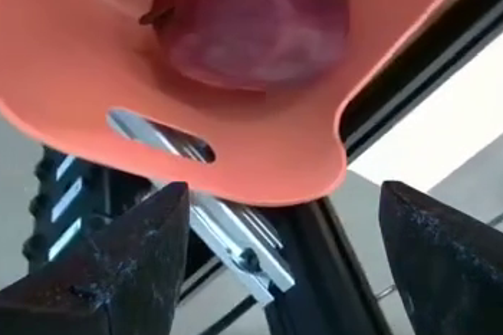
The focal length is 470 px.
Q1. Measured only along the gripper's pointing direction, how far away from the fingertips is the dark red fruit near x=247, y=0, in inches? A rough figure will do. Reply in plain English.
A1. The approach-axis offset between the TCP and the dark red fruit near x=247, y=0 is 3in.

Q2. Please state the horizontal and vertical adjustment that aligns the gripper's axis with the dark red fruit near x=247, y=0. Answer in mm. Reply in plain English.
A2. To line the gripper up with the dark red fruit near x=247, y=0 in its own frame, it should move 12mm left and 40mm up.

